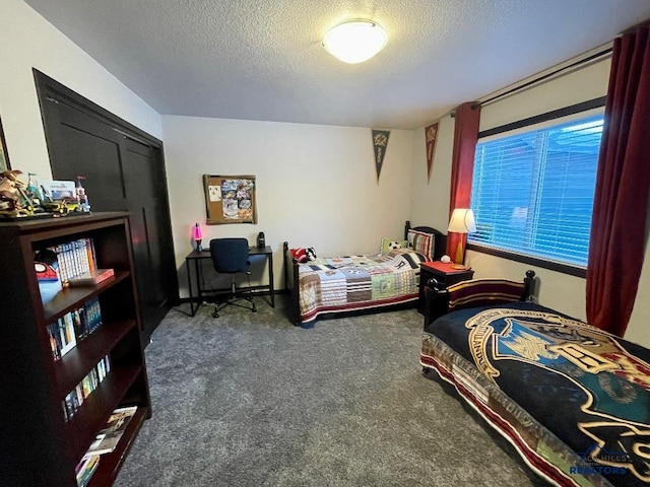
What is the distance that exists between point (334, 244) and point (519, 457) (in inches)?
119

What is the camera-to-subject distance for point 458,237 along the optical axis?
3.06 m

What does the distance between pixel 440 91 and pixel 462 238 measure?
1.56m

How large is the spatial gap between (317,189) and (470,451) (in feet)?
10.6

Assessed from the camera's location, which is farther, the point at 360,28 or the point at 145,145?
the point at 145,145

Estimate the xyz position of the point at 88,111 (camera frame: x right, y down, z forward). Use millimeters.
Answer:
(-1657, -930, 1871)

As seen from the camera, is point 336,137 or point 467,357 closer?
point 467,357

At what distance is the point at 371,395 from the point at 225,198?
289cm

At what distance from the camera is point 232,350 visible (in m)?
2.46

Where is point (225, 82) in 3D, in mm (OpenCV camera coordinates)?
(-871, -1416, 2346)

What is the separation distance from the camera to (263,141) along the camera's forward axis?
11.7ft

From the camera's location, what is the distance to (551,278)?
223cm

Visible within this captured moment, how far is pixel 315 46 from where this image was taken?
180cm

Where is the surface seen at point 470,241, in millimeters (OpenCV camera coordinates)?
(1675, -18, 3064)

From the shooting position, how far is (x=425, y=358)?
2037mm

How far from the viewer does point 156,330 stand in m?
2.85

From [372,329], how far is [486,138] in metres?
2.36

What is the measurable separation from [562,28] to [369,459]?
2744mm

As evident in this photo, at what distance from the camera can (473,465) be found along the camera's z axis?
1.39 meters

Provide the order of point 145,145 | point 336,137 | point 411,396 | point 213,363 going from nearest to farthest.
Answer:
1. point 411,396
2. point 213,363
3. point 145,145
4. point 336,137

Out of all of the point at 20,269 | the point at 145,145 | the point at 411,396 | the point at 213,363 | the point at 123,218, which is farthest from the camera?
the point at 145,145

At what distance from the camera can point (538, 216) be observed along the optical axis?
2.37 metres

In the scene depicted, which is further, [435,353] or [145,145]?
[145,145]
